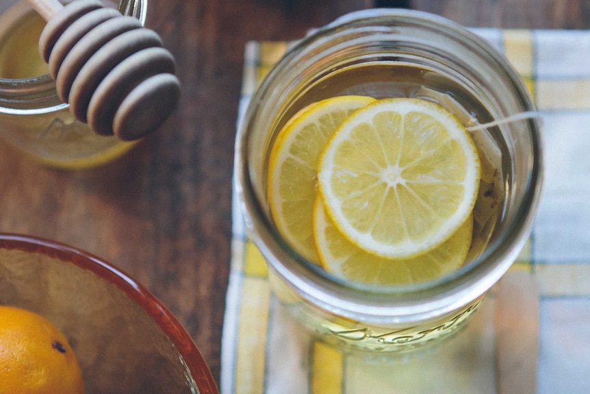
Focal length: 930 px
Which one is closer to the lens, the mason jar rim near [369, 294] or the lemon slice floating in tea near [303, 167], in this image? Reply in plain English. The nearer one is the mason jar rim.
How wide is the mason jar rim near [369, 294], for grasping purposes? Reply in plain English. Something like 0.085 meters.
